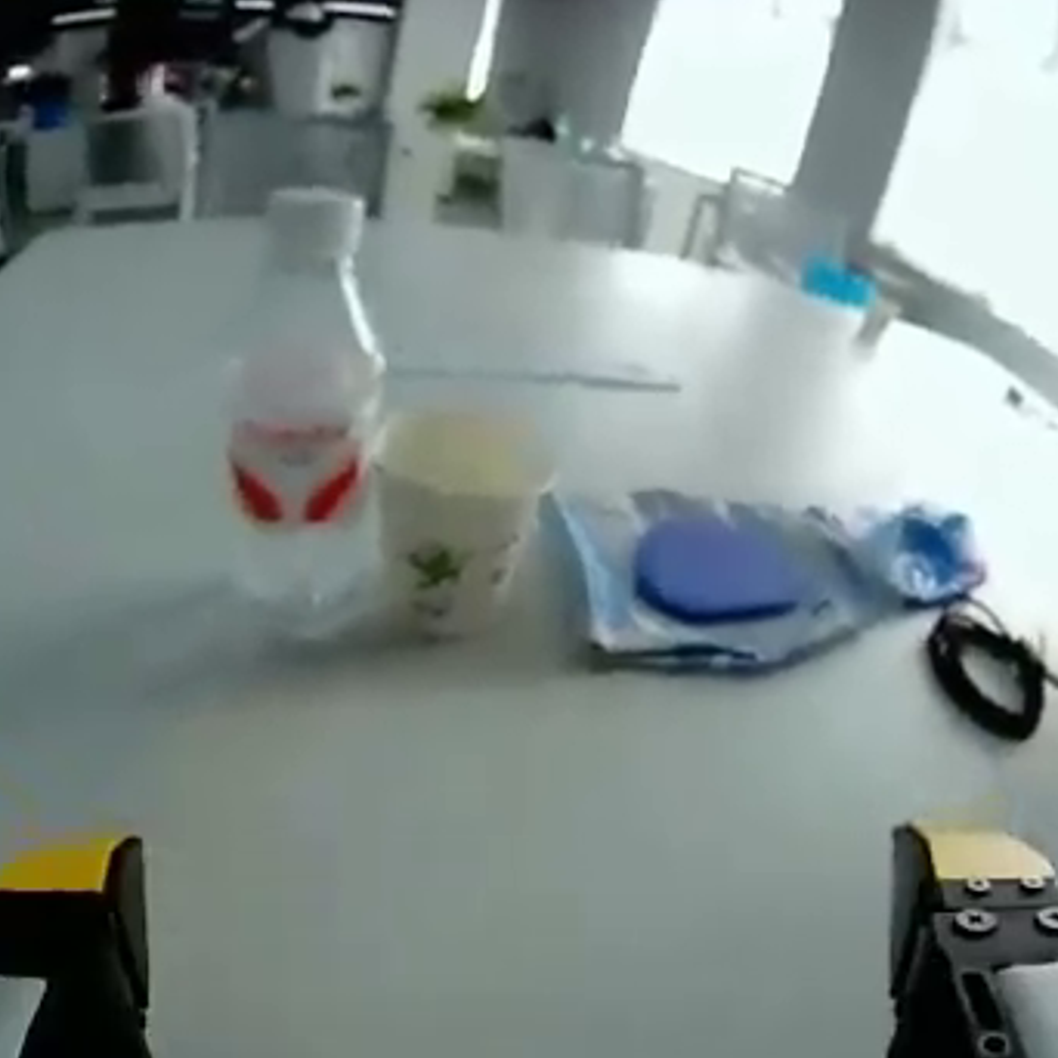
farther one between the white table seen at (468, 821) and the blue packet seen at (926, 546) = the blue packet
farther one between the paper cup seen at (456, 518) and the blue disc seen at (722, 573) = the blue disc
length of the paper cup seen at (456, 518) = 0.098 metres
width of the paper cup seen at (456, 518) = 0.059 metres
